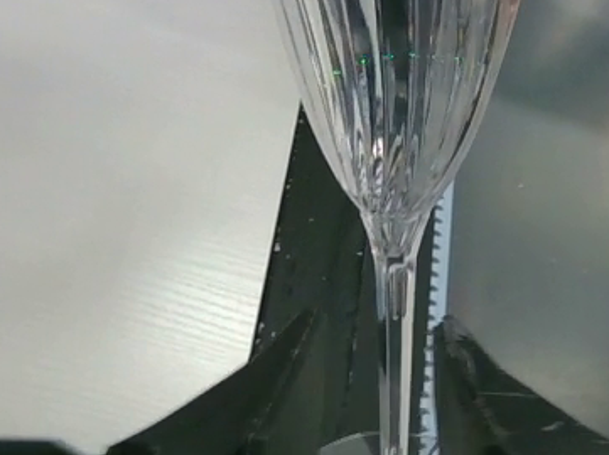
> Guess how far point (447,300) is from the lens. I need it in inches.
approx. 18.1 in
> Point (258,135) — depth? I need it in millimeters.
approx. 460 mm
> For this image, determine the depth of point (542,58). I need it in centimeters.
approx. 60.9 cm
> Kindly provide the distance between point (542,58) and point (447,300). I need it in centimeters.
approx. 28.8 cm
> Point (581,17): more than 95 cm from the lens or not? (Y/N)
N
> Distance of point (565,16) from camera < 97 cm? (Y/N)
Y
